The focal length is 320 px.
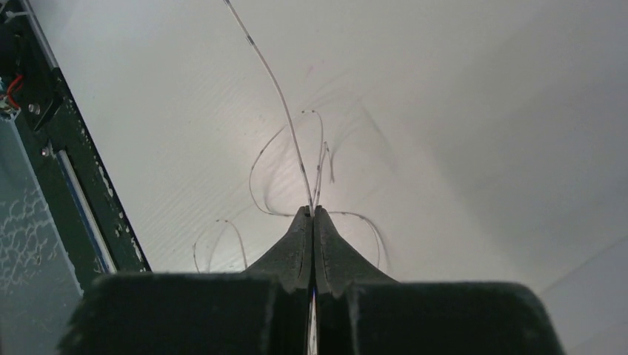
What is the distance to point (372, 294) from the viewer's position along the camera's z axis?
32 mm

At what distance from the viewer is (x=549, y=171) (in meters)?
0.179

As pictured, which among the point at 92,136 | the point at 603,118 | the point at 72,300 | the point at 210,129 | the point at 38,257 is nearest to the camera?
the point at 603,118

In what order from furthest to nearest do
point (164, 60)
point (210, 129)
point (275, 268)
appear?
point (164, 60), point (210, 129), point (275, 268)

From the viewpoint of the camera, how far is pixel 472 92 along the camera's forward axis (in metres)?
0.193

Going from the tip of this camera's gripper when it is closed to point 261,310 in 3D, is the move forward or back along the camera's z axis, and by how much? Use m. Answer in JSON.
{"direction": "back", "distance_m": 0.118}

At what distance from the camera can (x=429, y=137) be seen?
0.205 m

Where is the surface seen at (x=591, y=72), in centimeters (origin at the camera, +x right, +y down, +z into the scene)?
(14.6, -5.6, 16.8)

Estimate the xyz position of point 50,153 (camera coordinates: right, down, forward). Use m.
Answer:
(-0.329, -0.030, 0.391)

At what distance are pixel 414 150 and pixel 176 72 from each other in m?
0.230

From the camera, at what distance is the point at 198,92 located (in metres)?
0.288

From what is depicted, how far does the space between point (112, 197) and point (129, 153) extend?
2.30 inches

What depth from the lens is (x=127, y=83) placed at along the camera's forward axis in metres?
0.330

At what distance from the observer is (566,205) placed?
17.6cm

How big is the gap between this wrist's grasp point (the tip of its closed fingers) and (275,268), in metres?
0.071

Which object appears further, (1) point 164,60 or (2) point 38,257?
(2) point 38,257

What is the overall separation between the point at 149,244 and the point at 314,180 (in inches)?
7.97

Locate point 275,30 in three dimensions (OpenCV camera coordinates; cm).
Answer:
(-3.3, -11.6, 25.0)

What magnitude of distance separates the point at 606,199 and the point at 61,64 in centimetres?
52.8

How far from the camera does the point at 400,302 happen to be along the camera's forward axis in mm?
32

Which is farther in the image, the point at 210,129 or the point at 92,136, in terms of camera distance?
the point at 92,136

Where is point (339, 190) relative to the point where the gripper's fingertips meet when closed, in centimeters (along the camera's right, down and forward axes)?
(1.8, -0.8, 8.5)

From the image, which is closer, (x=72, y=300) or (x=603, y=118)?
(x=603, y=118)

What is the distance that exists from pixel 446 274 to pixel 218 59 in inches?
9.73

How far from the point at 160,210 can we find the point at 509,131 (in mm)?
307

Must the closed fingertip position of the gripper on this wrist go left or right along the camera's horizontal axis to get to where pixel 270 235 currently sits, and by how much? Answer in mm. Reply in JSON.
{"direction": "left", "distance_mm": 36}

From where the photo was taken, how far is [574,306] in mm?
177
